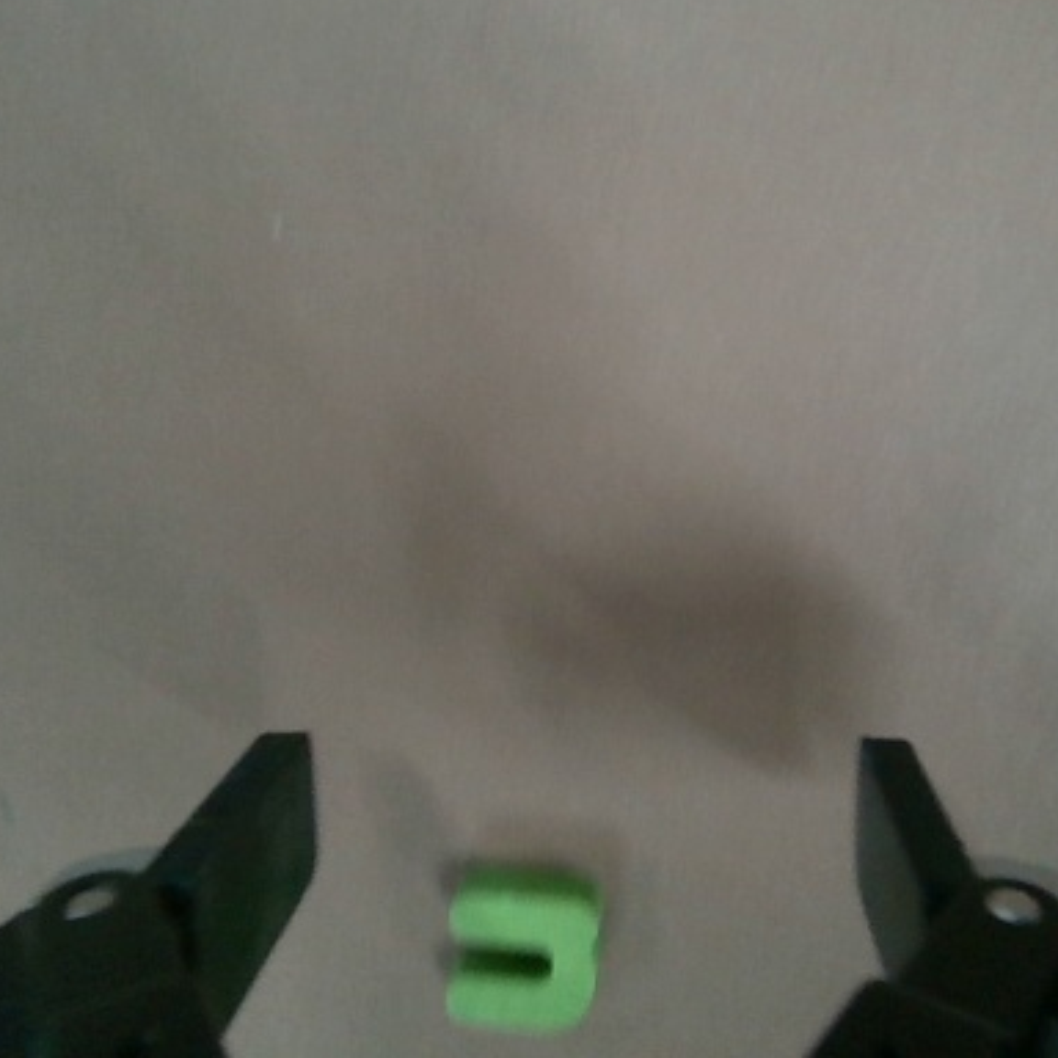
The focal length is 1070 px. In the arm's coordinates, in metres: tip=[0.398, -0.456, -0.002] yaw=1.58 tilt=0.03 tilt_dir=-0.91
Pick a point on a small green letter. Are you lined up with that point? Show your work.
Small green letter: pixel (522, 951)
Going straight down, the gripper lands at: (584, 807)
Gap right in the image ≈ -0.011 m
Gap up in the image ≈ -0.024 m
Image right, in the arm's axes = (cos(yaw), sin(yaw)) = (cos(1.58), sin(1.58)) = (-0.009, 1.000)
Image up, in the arm's axes = (-sin(yaw), cos(yaw)) = (-1.000, -0.009)
Move = gap right × image right + gap up × image up = -0.011 × (-0.009, 1.000) + (-0.024) × (-1.000, -0.009) = (0.024, -0.011) m
Target = tip + move = (0.398, -0.456) + (0.024, -0.011) = (0.422, -0.467) m
Distance to move = √(0.024² + (-0.011)²) = 0.026 m
Lined up (within 0.02 m)? 0.026 ≥ 0.02, so no
